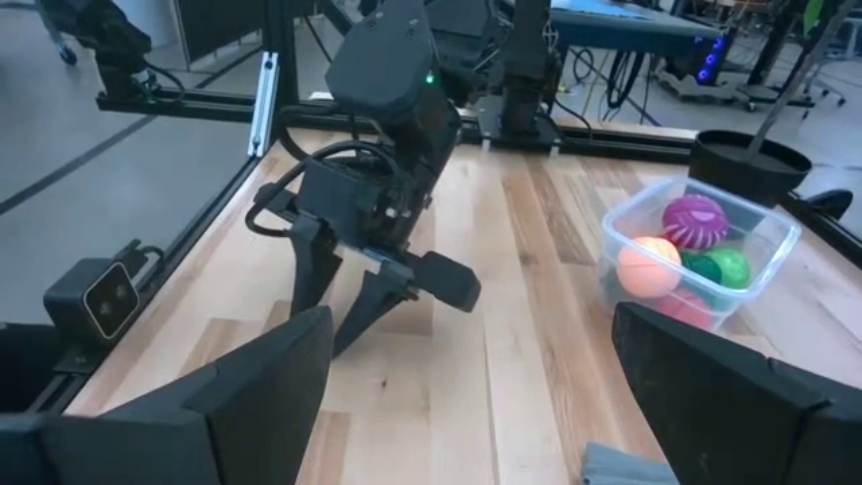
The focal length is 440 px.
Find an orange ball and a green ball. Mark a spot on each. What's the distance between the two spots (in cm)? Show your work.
Orange ball: pixel (647, 264), depth ≈ 33.5 cm
Green ball: pixel (726, 264), depth ≈ 39.3 cm
Gap across the image ≈ 10.1 cm
Depth gap = 39.3 - 33.5 = 5.8 cm
Distance = sqrt(gap across the image^2 + depth gap^2) = sqrt(10.1^2 + 5.8^2) = 11.6 cm
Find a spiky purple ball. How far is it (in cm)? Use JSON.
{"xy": [694, 218], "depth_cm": 40.9}
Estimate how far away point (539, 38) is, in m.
0.569
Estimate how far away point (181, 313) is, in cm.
34.7
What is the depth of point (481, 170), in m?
0.612
